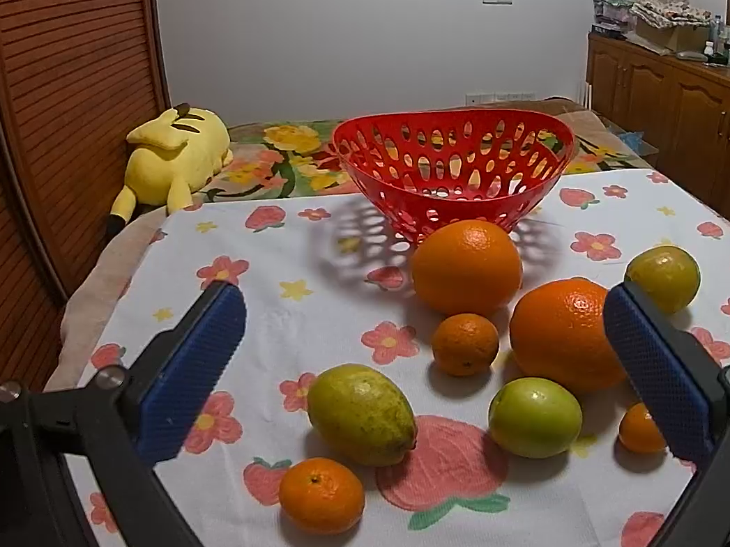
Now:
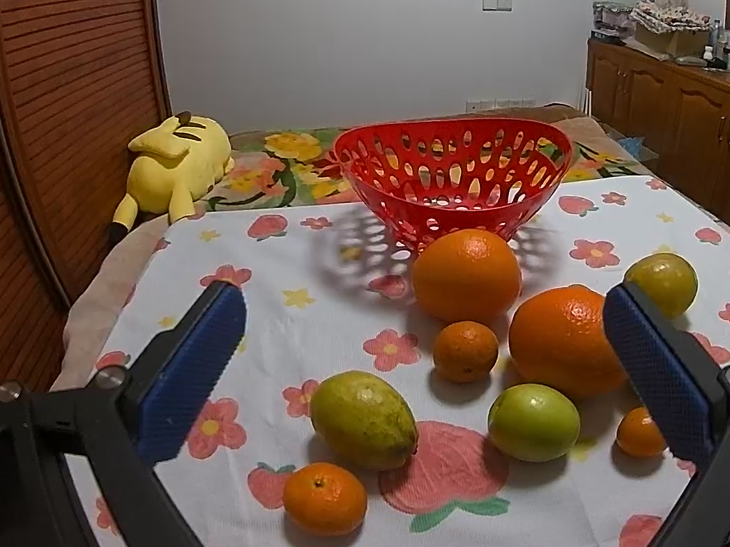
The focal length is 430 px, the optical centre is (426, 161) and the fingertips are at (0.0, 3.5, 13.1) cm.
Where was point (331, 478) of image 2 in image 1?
[328, 474]
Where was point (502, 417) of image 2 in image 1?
[502, 412]
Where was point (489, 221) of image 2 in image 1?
[489, 212]
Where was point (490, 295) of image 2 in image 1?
[490, 287]
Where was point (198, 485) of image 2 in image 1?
[193, 482]
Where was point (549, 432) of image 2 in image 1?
[550, 427]
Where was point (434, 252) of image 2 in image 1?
[434, 243]
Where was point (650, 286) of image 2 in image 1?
[652, 280]
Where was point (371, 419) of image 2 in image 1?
[369, 414]
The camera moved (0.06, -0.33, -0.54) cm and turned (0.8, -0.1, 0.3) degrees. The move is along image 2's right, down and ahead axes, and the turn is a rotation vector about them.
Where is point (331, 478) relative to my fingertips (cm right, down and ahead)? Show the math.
In image 1: (328, 474)
Lens distortion: too large to triangulate
Depth ~ 17.5 cm
Right of the camera ~ -4.9 cm
Down from the camera ~ 16.5 cm
Offset = (right, down, depth) - fingertips = (-4.9, 16.5, 17.5) - (0.0, 3.5, 13.1) = (-4.9, 13.0, 4.4) cm
Between the fingers? no
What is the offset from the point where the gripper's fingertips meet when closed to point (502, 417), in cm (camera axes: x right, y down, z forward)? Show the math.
In image 1: (502, 412)
Lens distortion: too large to triangulate
Depth ~ 21.1 cm
Right of the camera ~ 4.3 cm
Down from the camera ~ 14.6 cm
Offset = (right, down, depth) - fingertips = (4.3, 14.6, 21.1) - (0.0, 3.5, 13.1) = (4.3, 11.1, 8.0) cm
Between the fingers? no
